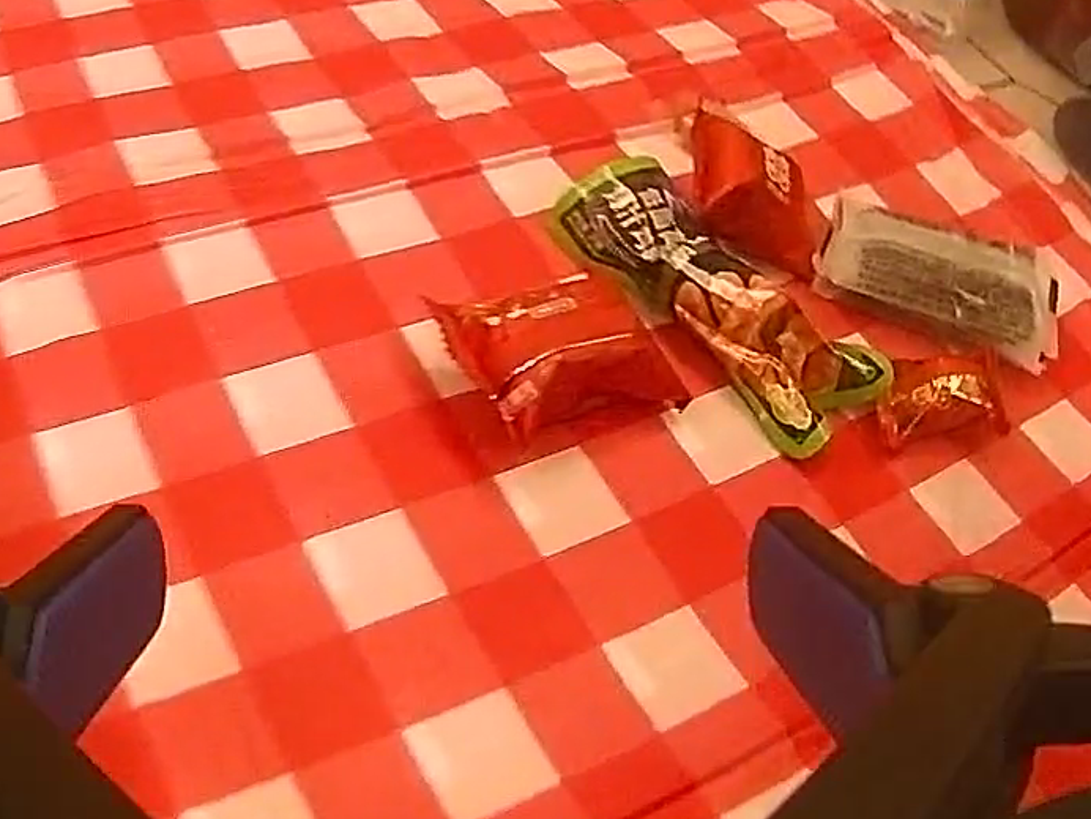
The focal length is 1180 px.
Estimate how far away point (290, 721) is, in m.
0.255
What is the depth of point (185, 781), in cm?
24.1
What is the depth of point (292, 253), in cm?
36.1
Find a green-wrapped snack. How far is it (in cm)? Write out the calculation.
Location: (617, 220)
Endpoints: (588, 175), (841, 411)
Size in the image = √((841 - 588)² + (411 - 175)²) = 346 px
Physical size ≈ 11.0 cm
Depth = focal length · physical size / size in the image = 1180 · 11.0 / 346 = 37.5 cm
